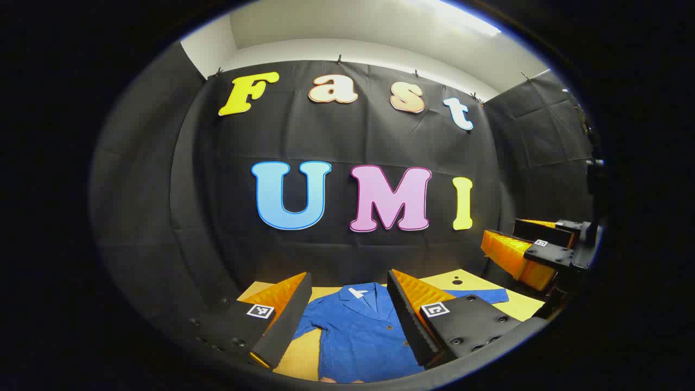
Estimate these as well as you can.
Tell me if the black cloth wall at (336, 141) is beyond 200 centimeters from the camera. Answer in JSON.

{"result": false}

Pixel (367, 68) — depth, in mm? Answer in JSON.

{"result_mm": 766}

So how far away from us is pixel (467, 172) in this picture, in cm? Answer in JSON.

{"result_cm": 78.5}

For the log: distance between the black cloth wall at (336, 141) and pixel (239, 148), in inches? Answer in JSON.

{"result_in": 17.9}

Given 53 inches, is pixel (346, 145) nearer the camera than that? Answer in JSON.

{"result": true}

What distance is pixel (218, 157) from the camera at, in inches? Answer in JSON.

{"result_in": 25.0}

